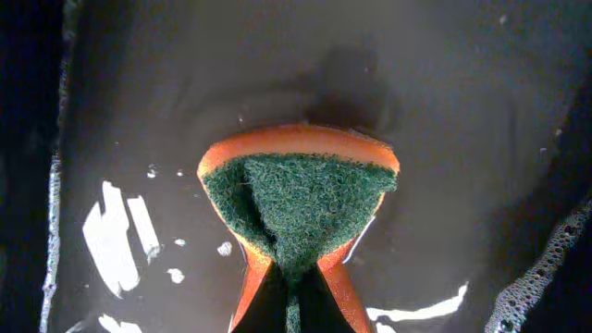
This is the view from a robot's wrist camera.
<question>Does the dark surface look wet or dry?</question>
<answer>It looks wet and shiny, with bright reflections on it.</answer>
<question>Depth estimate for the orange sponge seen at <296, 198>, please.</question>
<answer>Its depth is about 92 millimetres.</answer>
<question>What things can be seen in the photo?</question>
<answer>A sponge with a scouring pad, black gripper tips, a dark shiny surface and whitish froth.</answer>
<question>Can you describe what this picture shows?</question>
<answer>A black gripper holds a pinched sponge with a green scouring side against a dark, glossy surface with whitish froth along its edges.</answer>
